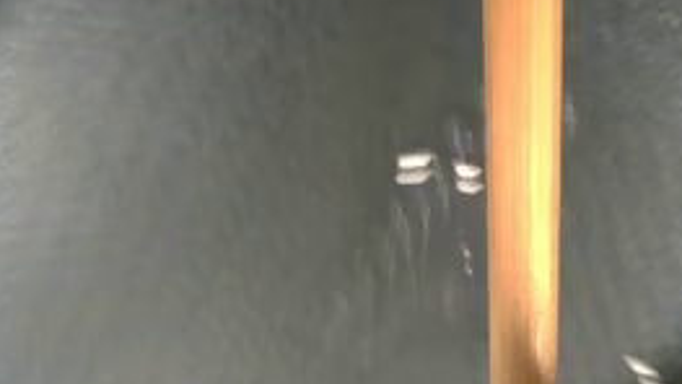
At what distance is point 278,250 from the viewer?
179 mm

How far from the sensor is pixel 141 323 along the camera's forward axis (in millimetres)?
200

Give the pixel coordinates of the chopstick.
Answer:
(519,99)

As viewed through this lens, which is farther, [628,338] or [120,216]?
[120,216]

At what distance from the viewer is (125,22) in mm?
161

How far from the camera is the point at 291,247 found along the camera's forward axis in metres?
0.178

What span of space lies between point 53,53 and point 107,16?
0.015 metres

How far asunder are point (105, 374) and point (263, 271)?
0.054 metres

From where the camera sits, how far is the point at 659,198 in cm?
14.8

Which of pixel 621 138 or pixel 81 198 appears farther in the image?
pixel 81 198

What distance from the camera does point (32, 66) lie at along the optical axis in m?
0.171

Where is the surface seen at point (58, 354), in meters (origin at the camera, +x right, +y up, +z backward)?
(-0.064, -0.038, -0.212)

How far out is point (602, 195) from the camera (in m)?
0.150

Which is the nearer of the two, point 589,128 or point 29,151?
point 589,128

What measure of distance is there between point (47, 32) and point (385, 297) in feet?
0.266

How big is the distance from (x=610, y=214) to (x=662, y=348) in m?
0.035

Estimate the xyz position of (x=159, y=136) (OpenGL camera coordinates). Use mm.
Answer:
(-34, 11, -173)

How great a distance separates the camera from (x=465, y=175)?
0.157m
